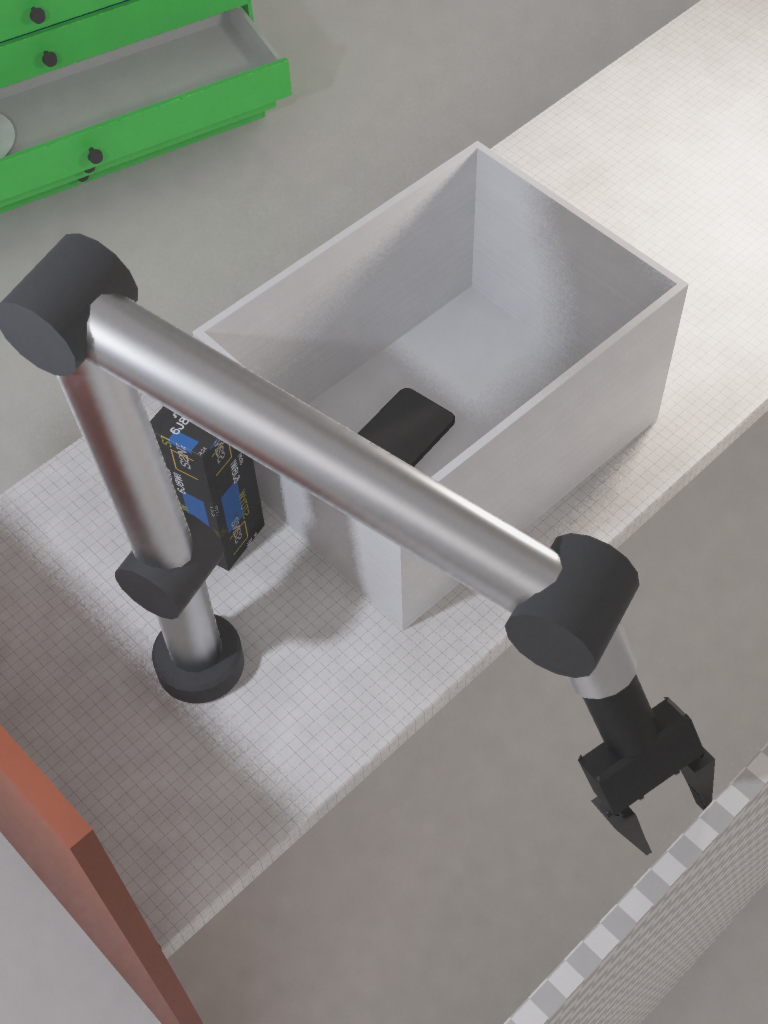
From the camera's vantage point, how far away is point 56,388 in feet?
7.910

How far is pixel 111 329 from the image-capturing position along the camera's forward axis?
91.7 centimetres

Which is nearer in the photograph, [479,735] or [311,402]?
[311,402]

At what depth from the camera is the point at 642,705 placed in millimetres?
981

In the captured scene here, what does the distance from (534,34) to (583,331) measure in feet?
5.396

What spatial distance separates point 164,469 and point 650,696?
3.797 ft

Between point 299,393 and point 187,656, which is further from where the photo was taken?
point 299,393

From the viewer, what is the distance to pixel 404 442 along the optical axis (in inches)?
59.40

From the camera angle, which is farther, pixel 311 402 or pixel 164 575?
pixel 311 402

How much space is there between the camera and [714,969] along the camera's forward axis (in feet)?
5.948

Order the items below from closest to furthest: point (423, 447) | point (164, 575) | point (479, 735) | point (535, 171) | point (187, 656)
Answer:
point (164, 575) → point (187, 656) → point (423, 447) → point (535, 171) → point (479, 735)

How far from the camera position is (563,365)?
5.171 feet

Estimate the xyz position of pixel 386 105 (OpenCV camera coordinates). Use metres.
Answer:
(0.005, -0.854, 2.818)

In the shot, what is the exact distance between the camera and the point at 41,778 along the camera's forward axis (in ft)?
3.144

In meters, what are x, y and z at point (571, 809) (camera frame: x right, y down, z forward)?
(0.272, 0.431, 1.944)

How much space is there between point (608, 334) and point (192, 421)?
690 millimetres

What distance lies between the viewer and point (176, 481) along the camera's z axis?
4.374 feet

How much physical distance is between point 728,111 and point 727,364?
45.1 centimetres

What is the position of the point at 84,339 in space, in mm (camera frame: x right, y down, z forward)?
(-205, -118, 919)

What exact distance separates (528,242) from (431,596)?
42.3 cm

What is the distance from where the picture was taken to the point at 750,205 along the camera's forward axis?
1720mm

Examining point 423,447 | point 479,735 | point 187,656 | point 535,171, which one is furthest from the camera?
point 479,735

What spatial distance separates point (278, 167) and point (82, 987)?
5.345 feet
